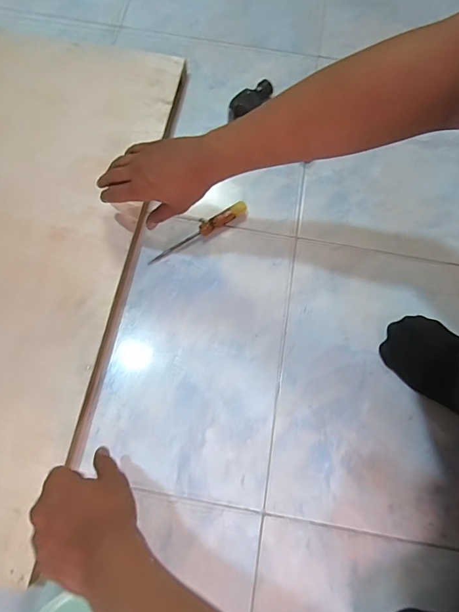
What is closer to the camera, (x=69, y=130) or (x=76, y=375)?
(x=76, y=375)

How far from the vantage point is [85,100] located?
63.3 centimetres

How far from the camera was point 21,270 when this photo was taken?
55.0 cm

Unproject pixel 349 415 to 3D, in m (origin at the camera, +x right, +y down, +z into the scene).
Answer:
(0.164, 0.149, 0.558)

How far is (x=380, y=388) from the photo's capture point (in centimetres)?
57.5

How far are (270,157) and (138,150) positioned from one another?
0.189 metres

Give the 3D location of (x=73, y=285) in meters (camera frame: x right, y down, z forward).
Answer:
(-0.218, -0.030, 0.549)

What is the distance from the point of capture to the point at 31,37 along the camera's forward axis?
0.689m

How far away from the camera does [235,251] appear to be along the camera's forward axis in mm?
621

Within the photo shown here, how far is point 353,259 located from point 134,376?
0.379 meters

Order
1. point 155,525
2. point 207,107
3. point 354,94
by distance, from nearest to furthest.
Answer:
1. point 354,94
2. point 155,525
3. point 207,107

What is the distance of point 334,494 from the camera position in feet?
1.753

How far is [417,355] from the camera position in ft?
1.842

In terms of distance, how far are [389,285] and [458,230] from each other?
6.34 inches

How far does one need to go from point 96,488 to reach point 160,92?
591 mm

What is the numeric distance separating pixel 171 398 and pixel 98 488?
0.181 meters

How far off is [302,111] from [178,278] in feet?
1.057

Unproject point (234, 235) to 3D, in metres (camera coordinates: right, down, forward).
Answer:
(0.008, -0.113, 0.622)

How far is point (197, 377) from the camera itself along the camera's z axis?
567 millimetres

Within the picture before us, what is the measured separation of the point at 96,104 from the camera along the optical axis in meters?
0.632

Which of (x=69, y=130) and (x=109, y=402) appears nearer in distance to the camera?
(x=109, y=402)

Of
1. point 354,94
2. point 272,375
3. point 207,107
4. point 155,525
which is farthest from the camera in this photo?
point 207,107

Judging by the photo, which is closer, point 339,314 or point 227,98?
point 339,314
